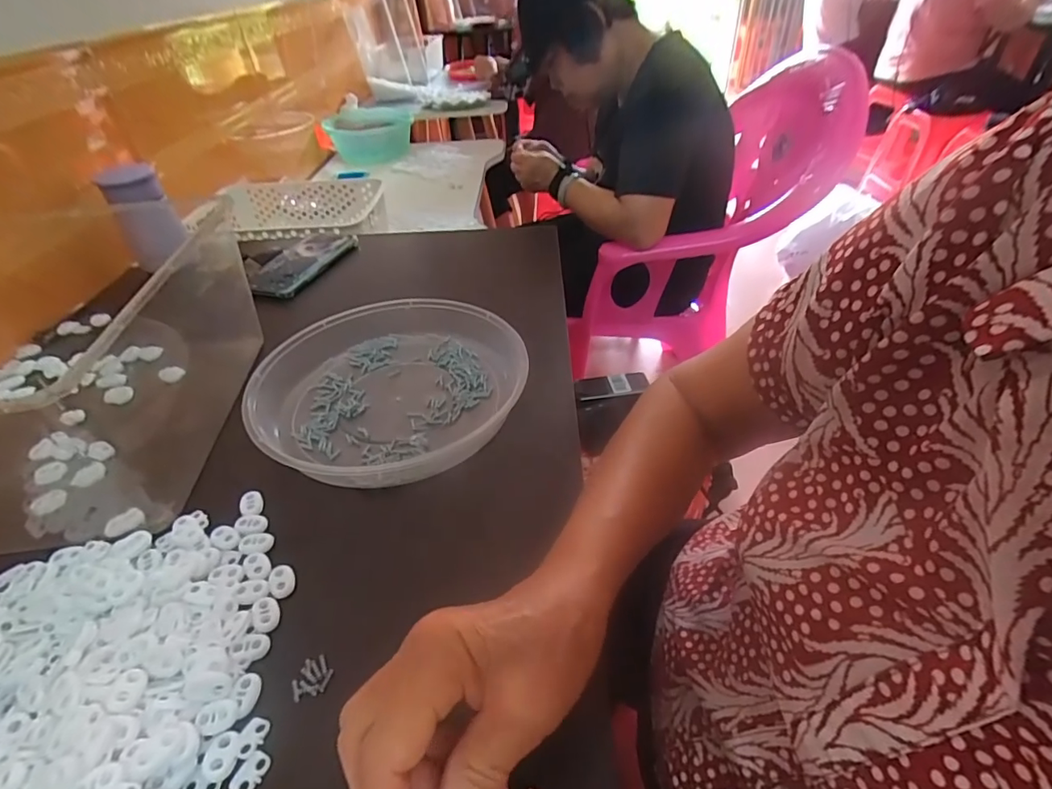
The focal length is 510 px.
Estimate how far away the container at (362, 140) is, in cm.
150.8
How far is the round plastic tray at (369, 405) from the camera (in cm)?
45.3
